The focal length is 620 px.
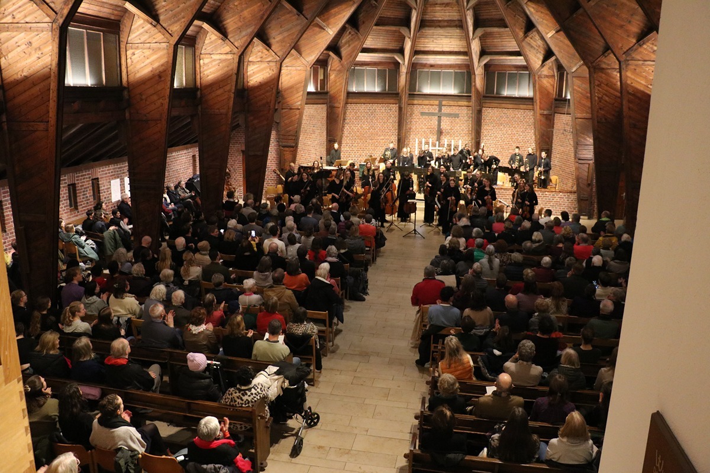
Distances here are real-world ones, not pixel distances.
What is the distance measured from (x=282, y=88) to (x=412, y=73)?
794 cm

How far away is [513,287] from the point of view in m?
8.88

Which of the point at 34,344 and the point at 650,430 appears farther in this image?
the point at 34,344

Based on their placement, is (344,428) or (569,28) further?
(569,28)

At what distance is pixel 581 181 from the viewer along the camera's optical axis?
19.2 metres

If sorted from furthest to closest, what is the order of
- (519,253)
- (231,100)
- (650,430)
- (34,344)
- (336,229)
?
(231,100) → (336,229) → (519,253) → (34,344) → (650,430)

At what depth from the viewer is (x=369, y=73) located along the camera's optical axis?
25.7 meters

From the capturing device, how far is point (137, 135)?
12336 millimetres

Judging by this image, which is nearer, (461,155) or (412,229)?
(412,229)

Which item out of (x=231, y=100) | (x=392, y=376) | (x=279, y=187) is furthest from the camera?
(x=279, y=187)

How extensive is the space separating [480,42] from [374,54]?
4.15 m

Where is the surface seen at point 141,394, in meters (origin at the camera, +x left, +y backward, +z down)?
(2.10, -6.10, 1.55)

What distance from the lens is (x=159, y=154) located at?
12.3m

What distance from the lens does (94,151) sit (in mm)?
14516

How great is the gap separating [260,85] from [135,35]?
5713 millimetres

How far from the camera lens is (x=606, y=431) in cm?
286

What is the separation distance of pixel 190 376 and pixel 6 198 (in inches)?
327

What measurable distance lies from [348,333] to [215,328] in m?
2.75

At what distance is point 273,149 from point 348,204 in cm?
540

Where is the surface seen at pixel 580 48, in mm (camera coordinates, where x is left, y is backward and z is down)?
(-5190, -14328, -4331)

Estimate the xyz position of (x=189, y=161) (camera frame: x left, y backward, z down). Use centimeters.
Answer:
(534, -2008, -244)

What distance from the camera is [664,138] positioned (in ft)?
7.37

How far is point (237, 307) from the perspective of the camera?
27.9 feet
